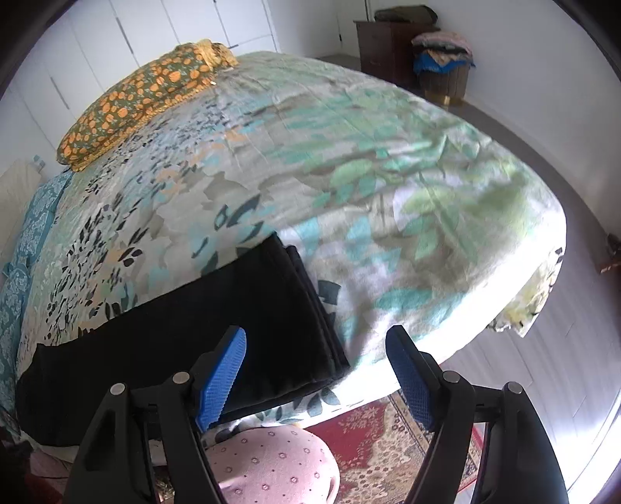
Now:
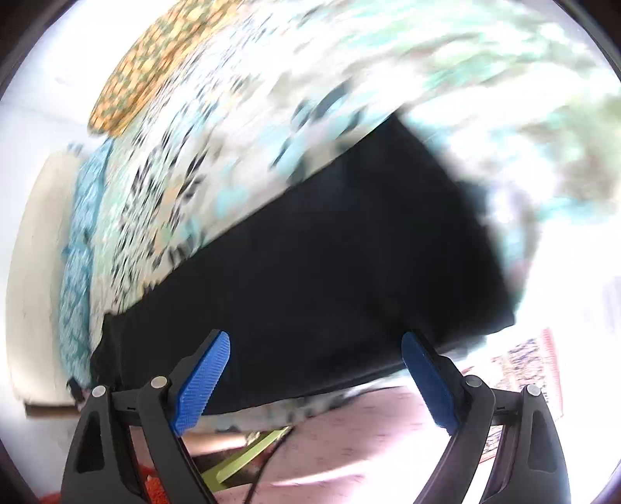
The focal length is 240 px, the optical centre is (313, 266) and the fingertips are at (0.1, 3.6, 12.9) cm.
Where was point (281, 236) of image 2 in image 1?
[189, 313]
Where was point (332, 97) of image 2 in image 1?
[244, 209]
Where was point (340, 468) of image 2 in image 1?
[224, 482]
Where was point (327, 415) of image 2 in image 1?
[217, 446]
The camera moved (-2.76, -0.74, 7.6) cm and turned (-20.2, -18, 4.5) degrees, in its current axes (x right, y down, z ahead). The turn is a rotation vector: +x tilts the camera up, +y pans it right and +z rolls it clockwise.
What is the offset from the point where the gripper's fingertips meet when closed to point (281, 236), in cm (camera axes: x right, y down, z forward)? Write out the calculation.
Match in image 1: (189, 313)
Lens distortion: too large to triangulate
Estimated depth ≈ 17.5 cm
Right of the camera = (x − centre x) × depth / focal length = (281 − 313) × 17.5 / 240 = -2.3 cm
Down from the camera = (y − centre y) × depth / focal length = (236 − 266) × 17.5 / 240 = -2.2 cm
From the fingertips = (right, down, depth) − fingertips = (-2.3, -2.2, 17.5) − (0.1, 3.6, 12.9) = (-2.4, -5.8, 4.6) cm
Between the fingers? no
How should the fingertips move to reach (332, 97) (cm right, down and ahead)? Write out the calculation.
Match in image 1: (244, 209)
Lens distortion: too large to triangulate
Estimated depth ≈ 18.9 cm
Right of the camera ≈ 1.8 cm
Down from the camera ≈ -16.4 cm
From the fingertips = (right, down, depth) − fingertips = (1.8, -16.4, 18.9) − (0.1, 3.6, 12.9) = (1.7, -20.0, 6.0) cm
Between the fingers? no
